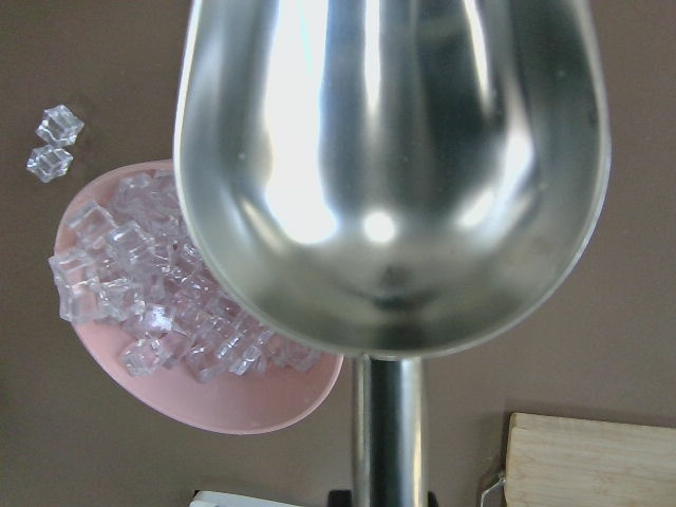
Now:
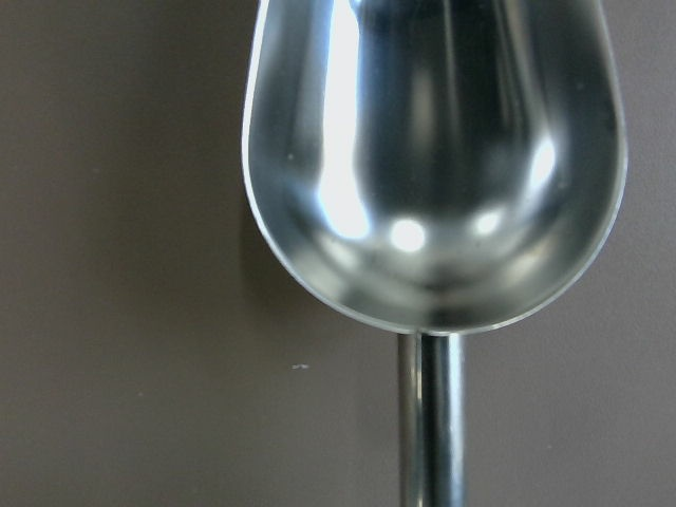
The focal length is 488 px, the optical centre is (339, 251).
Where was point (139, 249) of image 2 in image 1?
[639, 269]
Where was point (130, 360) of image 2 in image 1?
[622, 321]
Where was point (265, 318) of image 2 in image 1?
out of view
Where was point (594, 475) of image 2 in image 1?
out of view
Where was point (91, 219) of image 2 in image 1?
[614, 254]
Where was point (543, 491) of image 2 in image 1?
out of view
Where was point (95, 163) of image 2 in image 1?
[622, 227]
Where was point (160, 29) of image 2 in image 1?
out of view
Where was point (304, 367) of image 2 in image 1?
out of view
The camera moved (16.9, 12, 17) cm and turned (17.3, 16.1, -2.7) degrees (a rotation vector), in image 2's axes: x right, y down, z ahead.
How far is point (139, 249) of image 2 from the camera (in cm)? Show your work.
Match in image 1: (639, 269)
Lens distortion: small
Without the rotation = (639, 269) rotated by (-17.3, -16.1, 2.7) degrees = (481, 423)
Shift in x = 481 - 139 = 342 px
Pixels from centre = 481 - 339 = 142 px
Depth = (focal length * move right - pixels from centre * move ahead) / shift = (488 * 16.9 - 142 * 17) / 342 = (8247.2 - 2414) / 342 = 5833.2 / 342 = 17.1 cm
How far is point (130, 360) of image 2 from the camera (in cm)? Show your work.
Match in image 1: (622, 321)
Lens distortion: small
Without the rotation = (622, 321) rotated by (-17.3, -16.1, 2.7) degrees = (470, 476)
Shift in x = 470 - 130 = 340 px
Pixels from centre = 470 - 339 = 131 px
Depth = (focal length * move right - pixels from centre * move ahead) / shift = (488 * 16.9 - 131 * 17) / 340 = (8247.2 - 2227) / 340 = 6020.2 / 340 = 17.7 cm
